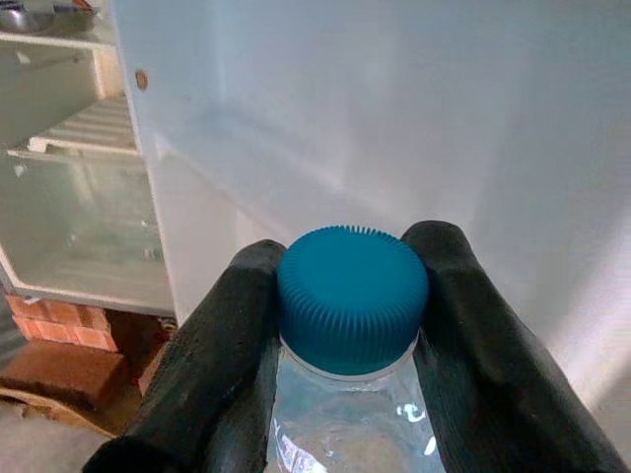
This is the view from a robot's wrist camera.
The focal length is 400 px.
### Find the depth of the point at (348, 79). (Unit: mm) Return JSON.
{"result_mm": 241}

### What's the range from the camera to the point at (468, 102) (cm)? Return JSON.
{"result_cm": 18.9}

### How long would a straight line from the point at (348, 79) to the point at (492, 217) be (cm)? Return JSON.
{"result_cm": 11.8}

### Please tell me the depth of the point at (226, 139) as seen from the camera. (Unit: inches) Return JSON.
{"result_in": 13.5}

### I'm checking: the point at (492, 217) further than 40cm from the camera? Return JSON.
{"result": false}

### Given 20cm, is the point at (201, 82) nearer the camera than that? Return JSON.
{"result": false}

